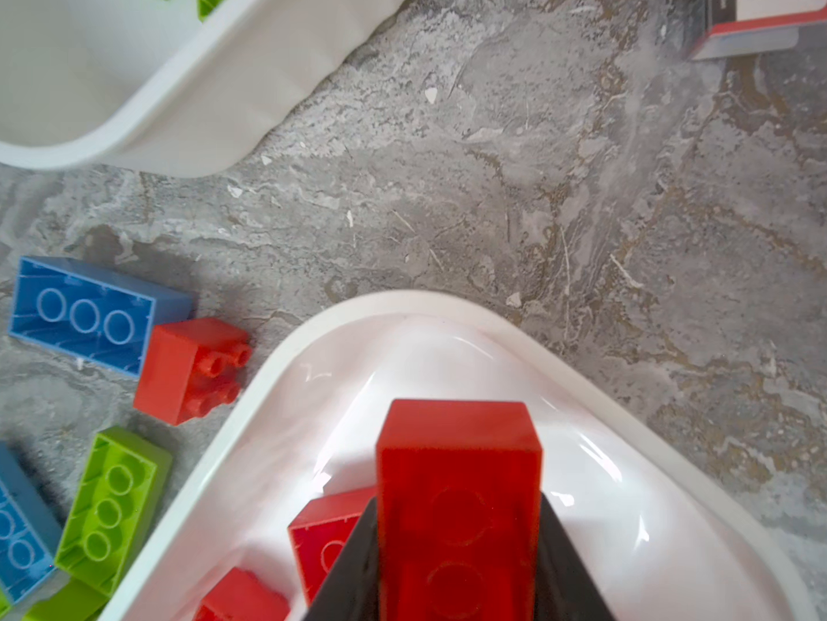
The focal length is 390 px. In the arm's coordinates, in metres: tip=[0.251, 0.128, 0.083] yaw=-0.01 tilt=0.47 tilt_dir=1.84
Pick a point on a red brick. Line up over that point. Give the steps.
Red brick: pixel (460, 496)
Spot straight below the gripper: (444, 516)
Offset right in the picture: about 0.006 m
Offset up in the picture: about 0.014 m
Picture right, in the arm's axes = (cos(yaw), sin(yaw)) = (cos(-0.01), sin(-0.01)) = (1.000, -0.010)
Picture up, in the arm's axes = (-sin(yaw), cos(yaw)) = (0.010, 1.000)
Move = offset right * picture right + offset up * picture up = 0.006 * (1.000, -0.010) + 0.014 * (0.010, 1.000) = (0.006, 0.014) m
Goal = tip + move = (0.251, 0.128) + (0.006, 0.014) = (0.257, 0.142) m
Distance to move = sqrt(0.006^2 + 0.014^2) = 0.015 m
Lined up before moving (within 0.02 m)? 0.015 < 0.02, so yes
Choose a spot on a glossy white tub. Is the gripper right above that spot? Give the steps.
Glossy white tub: pixel (400, 302)
Spot straight below the gripper: (444, 516)
Offset right in the picture: about -0.011 m
Offset up in the picture: about 0.048 m
Picture right, in the arm's axes = (cos(yaw), sin(yaw)) = (cos(-0.01), sin(-0.01)) = (1.000, -0.010)
Picture up, in the arm's axes = (-sin(yaw), cos(yaw)) = (0.010, 1.000)
Move = offset right * picture right + offset up * picture up = -0.011 * (1.000, -0.010) + 0.048 * (0.010, 1.000) = (-0.011, 0.048) m
Goal = tip + move = (0.251, 0.128) + (-0.011, 0.048) = (0.240, 0.176) m
Distance to move = sqrt((-0.011)^2 + 0.048^2) = 0.049 m
Lined up (within 0.02 m)? 0.049 >= 0.02, so no
